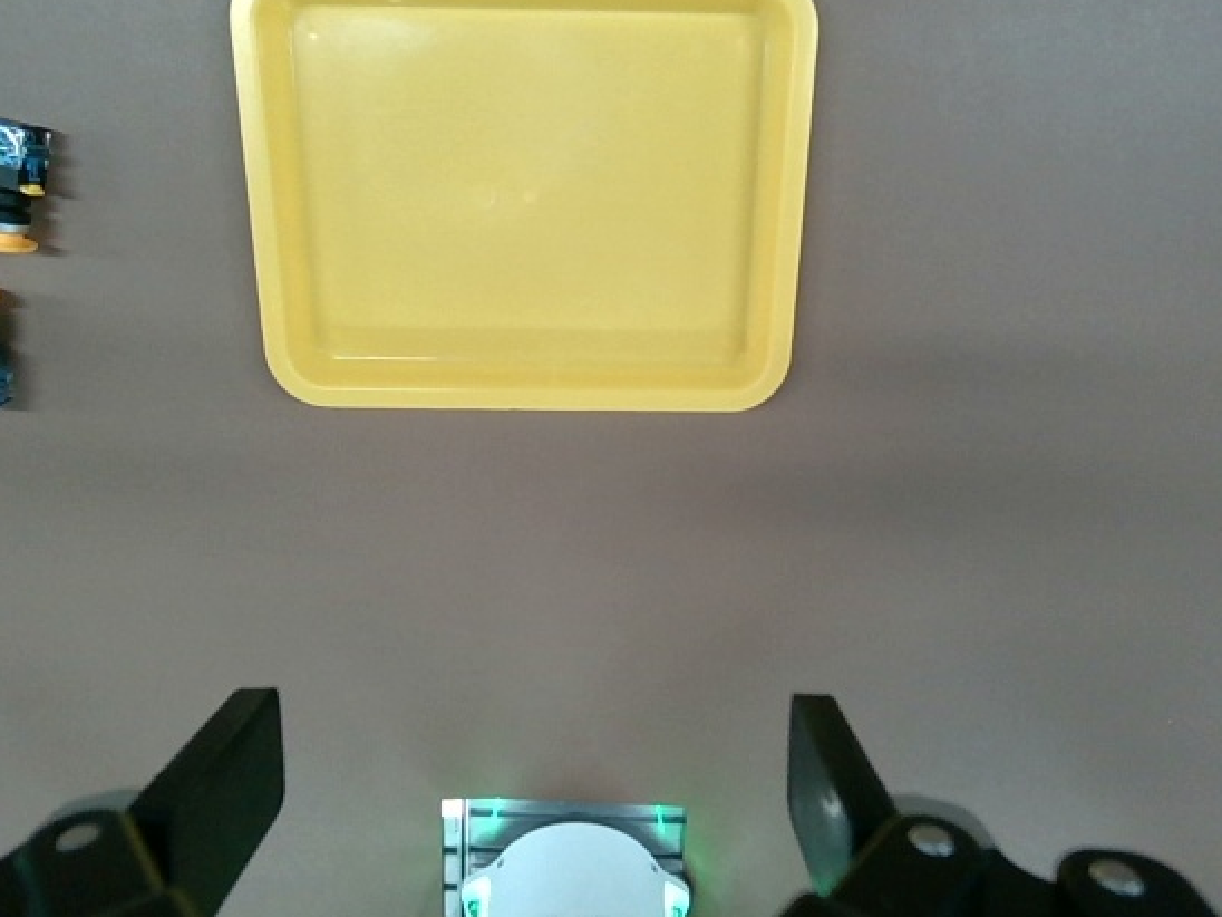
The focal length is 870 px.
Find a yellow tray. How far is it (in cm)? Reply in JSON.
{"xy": [525, 175], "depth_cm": 54.0}
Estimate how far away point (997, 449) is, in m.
0.60
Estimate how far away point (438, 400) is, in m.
0.56
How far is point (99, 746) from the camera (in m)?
0.67
